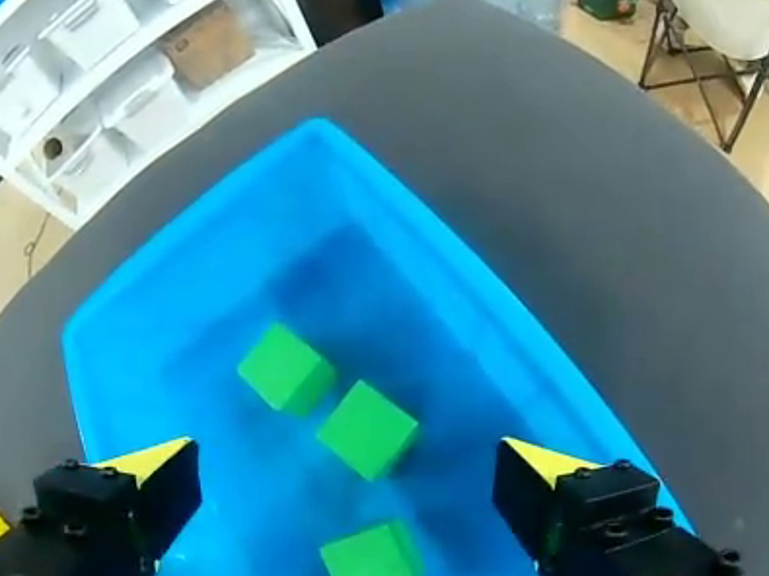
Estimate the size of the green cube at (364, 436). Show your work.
Actual span ~ 2.9 cm
Edge pixels: (345, 461), (391, 403)
Span in the image = sqrt((391 - 345)**2 + (461 - 403)**2) = 74 px
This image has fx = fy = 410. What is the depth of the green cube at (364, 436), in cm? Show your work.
Distance from the camera = focal length * actual span / span in the image = 410 * 2.9 / 74 = 16.1 cm
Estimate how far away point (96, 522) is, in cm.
5.6
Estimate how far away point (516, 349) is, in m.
0.128
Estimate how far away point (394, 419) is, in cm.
15.2
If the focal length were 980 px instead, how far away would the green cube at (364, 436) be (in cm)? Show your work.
Distance from the camera = focal length * actual span / span in the image = 980 * 2.9 / 74 = 38.4 cm
